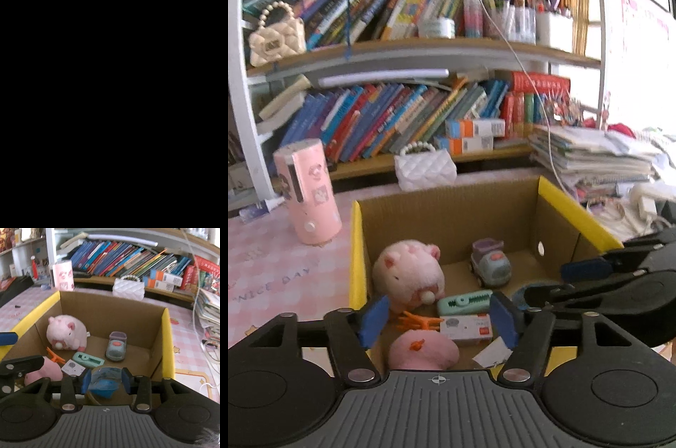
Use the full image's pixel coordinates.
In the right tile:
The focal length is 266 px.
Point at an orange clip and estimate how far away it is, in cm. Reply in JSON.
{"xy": [418, 321], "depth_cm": 24.3}
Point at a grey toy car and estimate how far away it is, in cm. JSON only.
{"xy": [491, 264], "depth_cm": 31.2}
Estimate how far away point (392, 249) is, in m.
0.25
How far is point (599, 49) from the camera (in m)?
0.57
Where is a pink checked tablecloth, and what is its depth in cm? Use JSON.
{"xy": [244, 283], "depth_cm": 33.8}
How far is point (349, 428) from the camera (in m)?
0.04
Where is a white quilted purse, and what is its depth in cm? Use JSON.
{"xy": [425, 168], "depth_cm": 54.3}
